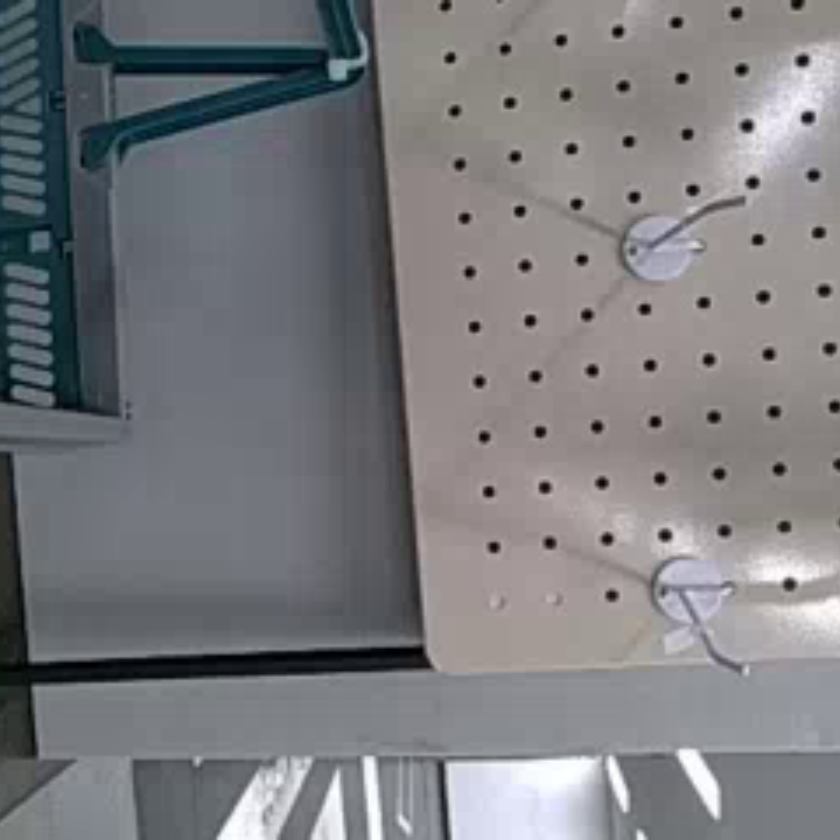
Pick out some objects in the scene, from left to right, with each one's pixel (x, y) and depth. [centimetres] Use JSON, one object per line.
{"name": "white pegboard hook", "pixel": [659, 250], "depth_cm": 38.1}
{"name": "white pegboard hook", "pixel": [687, 593], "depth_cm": 38.0}

